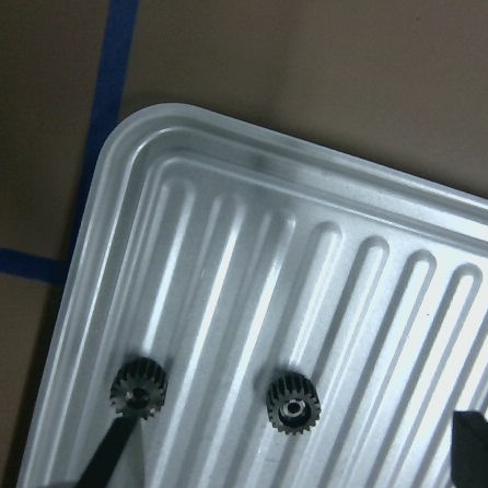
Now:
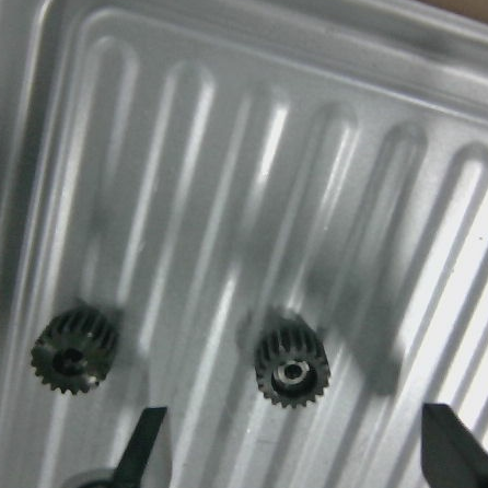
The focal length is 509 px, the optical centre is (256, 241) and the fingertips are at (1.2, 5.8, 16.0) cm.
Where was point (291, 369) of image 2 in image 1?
[292, 406]
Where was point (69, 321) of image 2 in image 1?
[138, 368]
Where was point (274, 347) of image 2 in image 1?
[280, 389]
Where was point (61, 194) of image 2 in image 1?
[136, 278]
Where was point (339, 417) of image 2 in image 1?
[326, 442]
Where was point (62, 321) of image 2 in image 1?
[133, 368]
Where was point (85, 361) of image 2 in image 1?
[147, 397]
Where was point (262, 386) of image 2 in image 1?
[271, 418]
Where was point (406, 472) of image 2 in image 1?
[375, 486]
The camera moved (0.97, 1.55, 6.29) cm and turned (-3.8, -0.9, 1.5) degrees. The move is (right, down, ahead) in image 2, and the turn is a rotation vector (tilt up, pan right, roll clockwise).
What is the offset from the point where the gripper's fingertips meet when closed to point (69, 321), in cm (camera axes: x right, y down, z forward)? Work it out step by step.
Same point in image 1: (138, 368)
Lens distortion: small
Corrected for the turn = (138, 368) rotated by (3.8, 0.9, -1.5) degrees = (151, 335)
Shift in x = 151 - 69 = 82 px
Pixels from centre = 151 - 256 = -105 px
Depth = (focal length * move right - pixels from centre * move ahead) / shift = (509 * 0.97 - (-105) * 6.29) / 82 = (493.73 - (-660.45)) / 82 = 1154.18 / 82 = 14.1 cm
Right of the camera = (x - centre x) * depth / focal length = (69 - 256) * 14.1 / 509 = -5.2 cm
Down from the camera = (y - centre y) * depth / focal length = (321 - 241) * 14.1 / 509 = 2.2 cm
From the fingertips = (right, down, depth) - fingertips = (-5.2, 2.2, 14.1) - (1.2, 5.8, 16.0) = (-6.4, -3.6, -1.9) cm
Is that point where the fingertips would close? no
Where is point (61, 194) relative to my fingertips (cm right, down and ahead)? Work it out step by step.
Same point in image 1: (136, 278)
Lens distortion: small
Corrected for the turn = (136, 278) rotated by (3.8, 0.9, -1.5) degrees = (145, 247)
Shift in x = 145 - 61 = 84 px
Pixels from centre = 145 - 256 = -111 px
Depth = (focal length * move right - pixels from centre * move ahead) / shift = (509 * 0.97 - (-111) * 6.29) / 84 = (493.73 - (-698.19)) / 84 = 1191.92 / 84 = 14.2 cm
Right of the camera = (x - centre x) * depth / focal length = (61 - 256) * 14.2 / 509 = -5.4 cm
Down from the camera = (y - centre y) * depth / focal length = (194 - 241) * 14.2 / 509 = -1.3 cm
From the fingertips = (right, down, depth) - fingertips = (-5.4, -1.3, 14.2) - (1.2, 5.8, 16.0) = (-6.6, -7.1, -1.8) cm
Is that point where the fingertips would close? no
